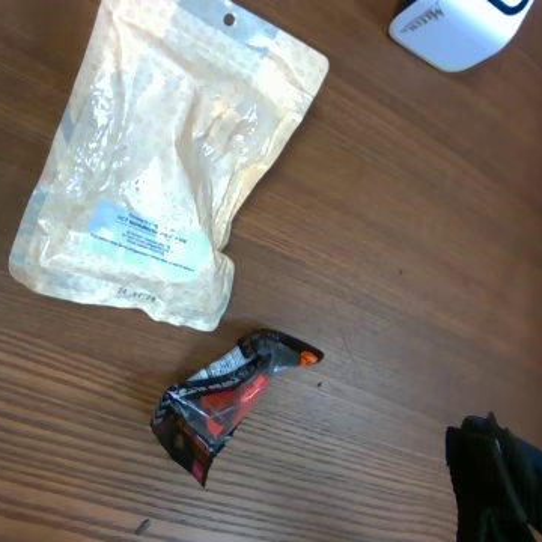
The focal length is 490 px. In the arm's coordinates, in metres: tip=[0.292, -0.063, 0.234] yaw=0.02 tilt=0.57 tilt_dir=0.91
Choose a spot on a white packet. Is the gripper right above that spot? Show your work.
White packet: pixel (197, 85)
Spot straight below the gripper: (69, 311)
Offset right in the image ≈ 0.078 m
Offset up in the image ≈ 0.151 m
Image right, in the arm's axes = (cos(yaw), sin(yaw)) = (cos(0.02), sin(0.02)) = (1.000, 0.020)
Image up, in the arm's axes = (-sin(yaw), cos(yaw)) = (-0.020, 1.000)
Move = offset right × image right + offset up × image up = 0.078 × (1.000, 0.020) + 0.151 × (-0.020, 1.000) = (0.075, 0.153) m
New position = tip + move = (0.292, -0.063) + (0.075, 0.153) = (0.367, 0.090) m
Distance to move = √(0.075² + 0.153²) = 0.170 m
Lined up (within 0.02 m)? 0.170 ≥ 0.02, so no
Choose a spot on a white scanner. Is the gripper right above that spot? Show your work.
White scanner: pixel (455, 30)
Spot straight below the gripper: (69, 311)
Offset right in the image ≈ 0.292 m
Offset up in the image ≈ 0.222 m
Image right, in the arm's axes = (cos(yaw), sin(yaw)) = (cos(0.02), sin(0.02)) = (1.000, 0.020)
Image up, in the arm's axes = (-sin(yaw), cos(yaw)) = (-0.020, 1.000)
Move = offset right × image right + offset up × image up = 0.292 × (1.000, 0.020) + 0.222 × (-0.020, 1.000) = (0.288, 0.228) m
New position = tip + move = (0.292, -0.063) + (0.288, 0.228) = (0.580, 0.165) m
Distance to move = √(0.288² + 0.228²) = 0.367 m
Lined up (within 0.02 m)? 0.367 ≥ 0.02, so no
